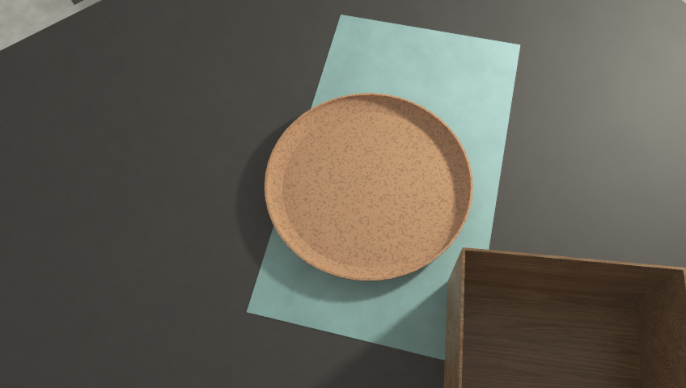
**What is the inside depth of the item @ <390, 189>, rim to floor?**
15mm

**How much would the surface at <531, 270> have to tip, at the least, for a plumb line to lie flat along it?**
0°

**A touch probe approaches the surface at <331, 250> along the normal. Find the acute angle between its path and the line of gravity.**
0°

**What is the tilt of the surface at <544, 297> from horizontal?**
0°

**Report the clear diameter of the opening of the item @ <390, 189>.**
250mm

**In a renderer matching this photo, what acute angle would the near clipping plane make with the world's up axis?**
65°

